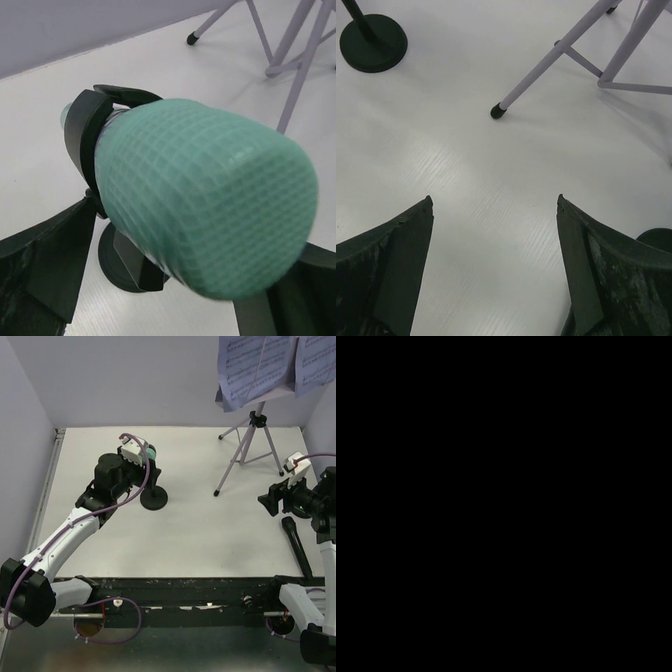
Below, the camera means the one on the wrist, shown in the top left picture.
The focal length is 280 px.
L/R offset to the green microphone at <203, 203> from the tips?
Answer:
Right by 1.3 centimetres.
